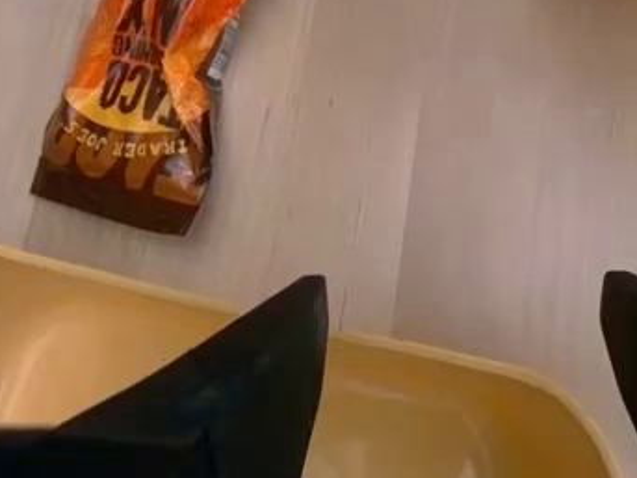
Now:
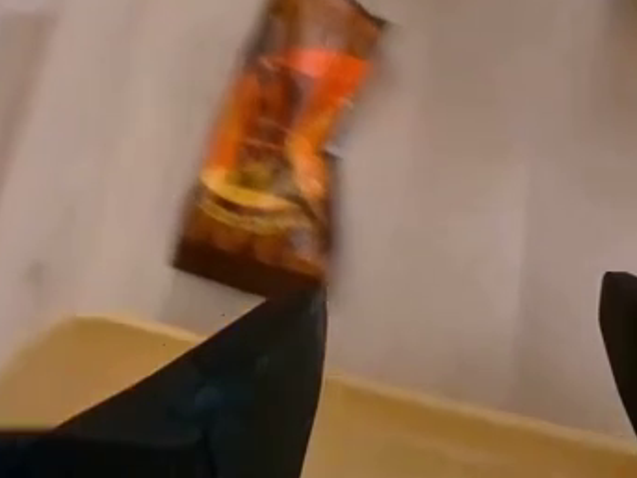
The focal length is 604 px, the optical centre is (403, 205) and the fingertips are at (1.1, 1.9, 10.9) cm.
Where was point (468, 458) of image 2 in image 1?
[376, 396]
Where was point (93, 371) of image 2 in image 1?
out of view
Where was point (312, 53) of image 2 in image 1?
out of view
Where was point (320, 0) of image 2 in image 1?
out of view
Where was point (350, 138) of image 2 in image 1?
[231, 58]
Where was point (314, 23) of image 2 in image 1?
out of view
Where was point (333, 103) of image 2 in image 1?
[215, 21]
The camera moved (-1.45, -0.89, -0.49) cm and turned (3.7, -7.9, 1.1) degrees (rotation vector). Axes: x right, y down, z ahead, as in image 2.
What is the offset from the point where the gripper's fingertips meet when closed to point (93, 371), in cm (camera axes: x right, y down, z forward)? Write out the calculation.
In image 1: out of view, so can't triangulate
Depth by eye ≈ 18.6 cm
Right of the camera = (x − centre x) × depth ÷ focal length = (93 − 403) × 18.6 ÷ 604 = -9.5 cm
Down from the camera = (y − centre y) × depth ÷ focal length = (371 − 205) × 18.6 ÷ 604 = 5.1 cm
Offset = (right, down, depth) − fingertips = (-9.5, 5.1, 18.6) − (1.1, 1.9, 10.9) = (-10.6, 3.2, 7.7) cm
Between the fingers? no
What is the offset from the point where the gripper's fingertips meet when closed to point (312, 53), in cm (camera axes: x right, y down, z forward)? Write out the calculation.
In image 1: out of view, so can't triangulate
Depth by eye ≈ 23.0 cm
Right of the camera = (x − centre x) × depth ÷ focal length = (312 − 403) × 23.0 ÷ 604 = -3.5 cm
Down from the camera = (y − centre y) × depth ÷ focal length = (53 − 205) × 23.0 ÷ 604 = -5.8 cm
Offset = (right, down, depth) − fingertips = (-3.5, -5.8, 23.0) − (1.1, 1.9, 10.9) = (-4.6, -7.7, 12.1) cm
Between the fingers? no
